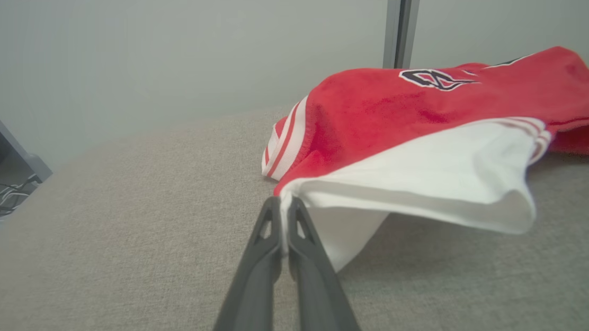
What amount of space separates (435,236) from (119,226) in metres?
0.227

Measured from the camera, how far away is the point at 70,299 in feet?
0.497

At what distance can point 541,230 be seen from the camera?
5.62 inches

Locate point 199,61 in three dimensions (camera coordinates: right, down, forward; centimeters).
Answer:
(-21.1, -23.3, 59.1)

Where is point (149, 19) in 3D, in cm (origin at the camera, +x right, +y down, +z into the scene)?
(-29.6, -29.8, 53.5)

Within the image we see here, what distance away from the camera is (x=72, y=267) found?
173 millimetres

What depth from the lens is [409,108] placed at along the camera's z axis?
18.9 cm

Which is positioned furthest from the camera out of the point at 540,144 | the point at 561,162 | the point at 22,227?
the point at 22,227

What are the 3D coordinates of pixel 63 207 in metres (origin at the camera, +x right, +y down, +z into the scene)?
(-0.225, 0.040, 0.238)

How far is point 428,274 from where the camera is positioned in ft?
0.436

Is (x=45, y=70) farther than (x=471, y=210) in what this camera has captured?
Yes

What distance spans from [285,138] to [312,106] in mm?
32

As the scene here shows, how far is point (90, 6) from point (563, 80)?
28.60 inches

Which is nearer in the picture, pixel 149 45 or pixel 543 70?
pixel 543 70

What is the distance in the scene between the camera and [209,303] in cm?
13.7

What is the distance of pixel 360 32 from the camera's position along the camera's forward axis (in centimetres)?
59.1

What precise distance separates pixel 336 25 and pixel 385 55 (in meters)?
0.140

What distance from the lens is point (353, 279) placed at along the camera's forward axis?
0.136 m

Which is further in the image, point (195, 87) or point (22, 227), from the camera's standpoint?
point (195, 87)

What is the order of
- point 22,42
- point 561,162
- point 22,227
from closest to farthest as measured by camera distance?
1. point 561,162
2. point 22,227
3. point 22,42

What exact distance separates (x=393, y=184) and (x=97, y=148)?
40.1cm

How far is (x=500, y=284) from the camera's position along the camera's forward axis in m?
0.124

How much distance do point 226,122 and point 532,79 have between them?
0.302 metres
